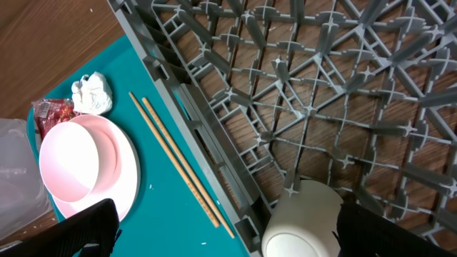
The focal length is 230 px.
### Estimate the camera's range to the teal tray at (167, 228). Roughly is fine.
0.35 m

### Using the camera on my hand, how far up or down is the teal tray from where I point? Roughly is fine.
down 0.21 m

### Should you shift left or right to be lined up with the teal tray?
left

